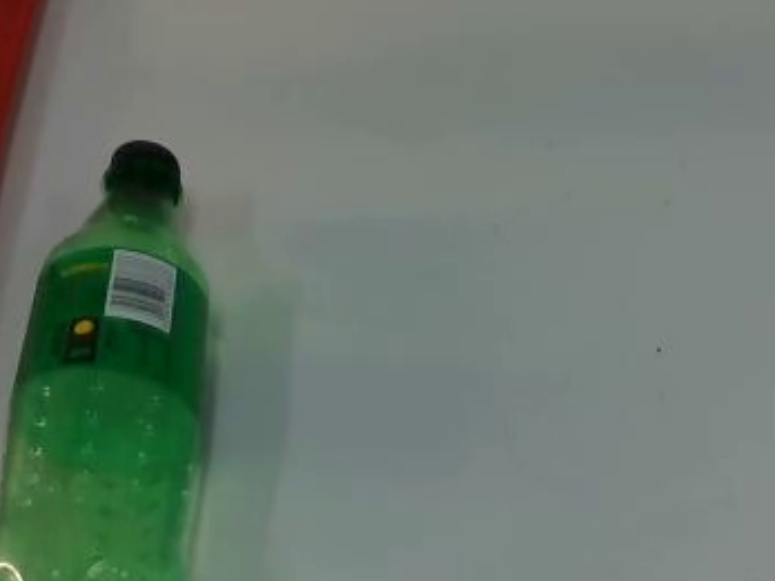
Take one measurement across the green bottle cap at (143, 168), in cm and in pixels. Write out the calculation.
True size: about 2.7 cm
Opposite edges: (110, 162), (178, 175)
Size in pixels = sqrt((178 - 110)^2 + (175 - 162)^2) = 69 px
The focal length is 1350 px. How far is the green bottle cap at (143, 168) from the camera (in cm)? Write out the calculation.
Depth = focal length * true size / size in pixels = 1350 * 2.7 / 69 = 52.8 cm
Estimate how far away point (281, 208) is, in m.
0.597
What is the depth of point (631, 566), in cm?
46.9
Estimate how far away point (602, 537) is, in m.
0.477
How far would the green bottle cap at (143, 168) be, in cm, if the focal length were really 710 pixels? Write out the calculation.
Depth = focal length * true size / size in pixels = 710 * 2.7 / 69 = 27.8 cm
